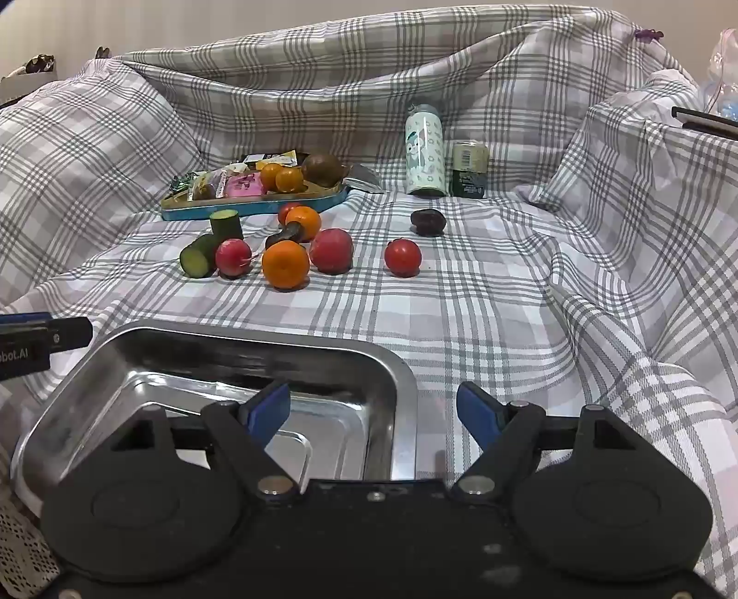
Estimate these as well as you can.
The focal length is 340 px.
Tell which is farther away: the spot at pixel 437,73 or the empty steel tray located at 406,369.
the spot at pixel 437,73
